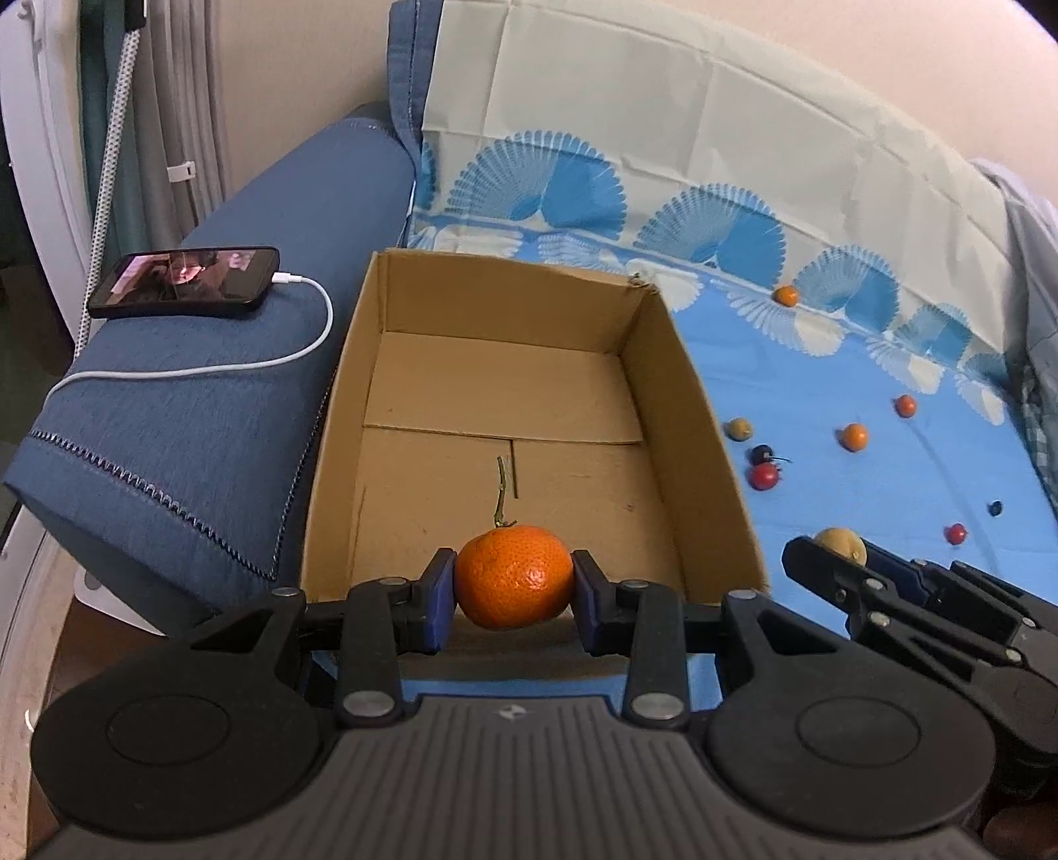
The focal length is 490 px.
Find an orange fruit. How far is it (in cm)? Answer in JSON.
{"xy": [512, 571], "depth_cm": 12.3}
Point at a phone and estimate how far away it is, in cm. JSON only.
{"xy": [200, 282], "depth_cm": 29.2}
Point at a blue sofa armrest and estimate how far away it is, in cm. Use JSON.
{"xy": [174, 488], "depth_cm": 22.8}
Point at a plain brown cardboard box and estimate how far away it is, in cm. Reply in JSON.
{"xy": [567, 374], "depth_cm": 50.2}
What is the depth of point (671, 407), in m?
0.420
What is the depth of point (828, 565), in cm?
15.7
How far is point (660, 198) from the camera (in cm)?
65.3
